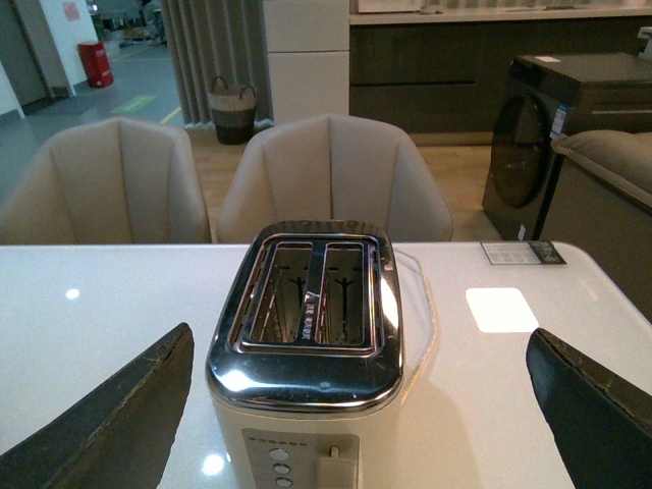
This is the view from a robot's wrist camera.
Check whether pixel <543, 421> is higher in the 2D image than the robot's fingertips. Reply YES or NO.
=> NO
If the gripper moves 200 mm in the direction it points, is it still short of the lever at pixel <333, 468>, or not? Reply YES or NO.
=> NO
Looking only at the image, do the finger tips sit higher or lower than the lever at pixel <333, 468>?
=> higher
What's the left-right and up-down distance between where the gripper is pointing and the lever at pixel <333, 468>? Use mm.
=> 3 mm to the left, then 206 mm down
